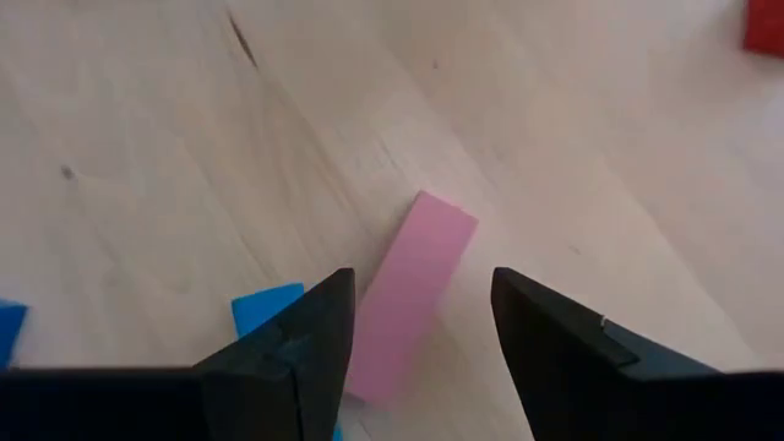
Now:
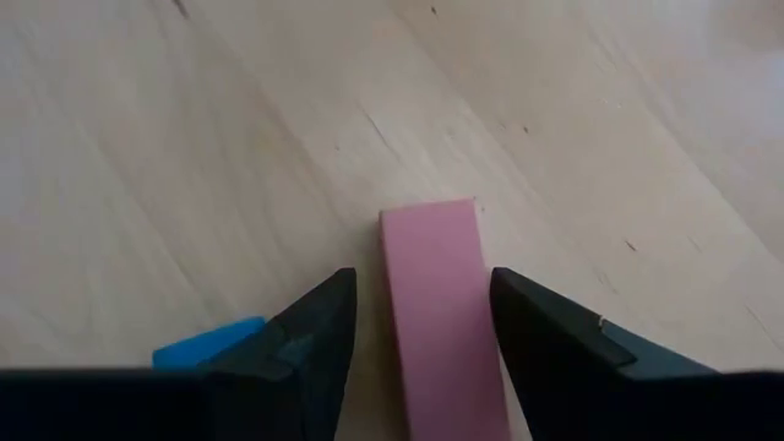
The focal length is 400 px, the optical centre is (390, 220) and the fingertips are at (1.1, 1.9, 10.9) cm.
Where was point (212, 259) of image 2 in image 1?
[268, 239]
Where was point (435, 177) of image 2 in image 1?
[430, 190]
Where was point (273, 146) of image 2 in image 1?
[313, 161]
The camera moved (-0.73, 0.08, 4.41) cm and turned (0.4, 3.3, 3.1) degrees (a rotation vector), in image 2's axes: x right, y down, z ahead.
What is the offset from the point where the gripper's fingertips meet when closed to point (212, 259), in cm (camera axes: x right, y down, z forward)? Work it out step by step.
Match in image 1: (268, 239)
Lens distortion: small
With the camera's turn undone = (268, 239) rotated by (-0.4, -3.3, -3.1) degrees = (244, 250)
Disparity in x = 244 - 212 = 32 px
Pixels from centre = 244 - 390 = -146 px
Depth = (focal length * move right - pixels from centre * move ahead) / disparity = (400 * (-0.73) - (-146) * 4.41) / 32 = (-292 - (-643.86)) / 32 = 351.86 / 32 = 11.0 cm
Right of the camera = (x - centre x) * depth / focal length = (212 - 390) * 11.0 / 400 = -4.9 cm
Down from the camera = (y - centre y) * depth / focal length = (259 - 220) * 11.0 / 400 = 1.1 cm
From the fingertips = (right, down, depth) - fingertips = (-4.9, 1.1, 11.0) - (1.1, 1.9, 10.9) = (-6.0, -0.8, 0.1) cm
Between the fingers? no
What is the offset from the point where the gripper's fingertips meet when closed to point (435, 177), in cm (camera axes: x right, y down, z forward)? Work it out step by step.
Match in image 1: (430, 190)
Lens distortion: small
With the camera's turn undone = (430, 190) rotated by (-0.4, -3.3, -3.1) degrees = (405, 191)
Disparity in x = 405 - 435 = -30 px
Pixels from centre = 405 - 390 = 15 px
Depth = (focal length * move right - pixels from centre * move ahead) / disparity = (400 * (-0.73) - 15 * 4.41) / (-30) = (-292 - 66.15) / (-30) = -358.15 / (-30) = 11.9 cm
Right of the camera = (x - centre x) * depth / focal length = (435 - 390) * 11.9 / 400 = 1.3 cm
Down from the camera = (y - centre y) * depth / focal length = (177 - 220) * 11.9 / 400 = -1.3 cm
From the fingertips = (right, down, depth) - fingertips = (1.3, -1.3, 11.9) - (1.1, 1.9, 10.9) = (0.2, -3.2, 1.0) cm
Between the fingers? no
